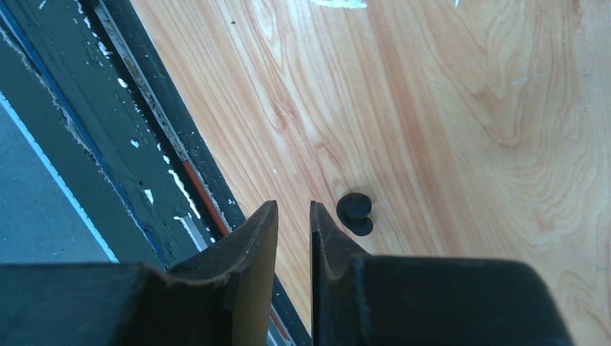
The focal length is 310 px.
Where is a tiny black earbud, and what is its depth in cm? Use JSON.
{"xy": [353, 209], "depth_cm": 17.9}
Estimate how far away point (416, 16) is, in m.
0.141
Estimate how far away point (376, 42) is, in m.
0.151
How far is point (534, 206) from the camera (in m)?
0.157
